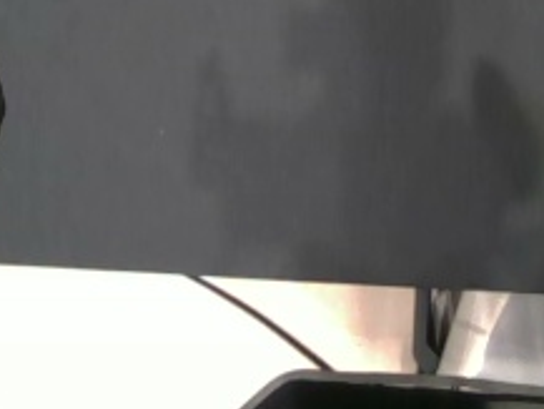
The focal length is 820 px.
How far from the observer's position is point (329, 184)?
327mm

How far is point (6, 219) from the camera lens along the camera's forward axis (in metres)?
0.348

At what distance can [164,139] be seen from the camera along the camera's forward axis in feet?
1.081

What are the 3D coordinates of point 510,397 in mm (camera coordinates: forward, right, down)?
(384, 108, 87)

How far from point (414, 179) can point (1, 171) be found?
17.2cm

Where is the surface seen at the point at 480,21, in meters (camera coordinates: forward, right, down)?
(0.301, 0.077, -0.069)

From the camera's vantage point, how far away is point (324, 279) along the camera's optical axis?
1.117 ft

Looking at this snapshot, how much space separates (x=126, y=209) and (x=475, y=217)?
0.463 ft

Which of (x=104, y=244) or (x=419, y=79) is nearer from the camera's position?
(x=419, y=79)

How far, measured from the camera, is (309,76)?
315 millimetres

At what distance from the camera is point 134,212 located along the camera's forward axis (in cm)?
34.0

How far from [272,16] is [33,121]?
0.109m

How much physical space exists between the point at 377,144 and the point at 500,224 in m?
0.057

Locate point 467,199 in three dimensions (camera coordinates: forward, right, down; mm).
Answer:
(322, 76, -3)

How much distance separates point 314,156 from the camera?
324 millimetres

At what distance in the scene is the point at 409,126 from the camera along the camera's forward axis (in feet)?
1.038

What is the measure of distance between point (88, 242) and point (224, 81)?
9.1cm

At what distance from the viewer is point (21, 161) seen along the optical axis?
33.9 cm
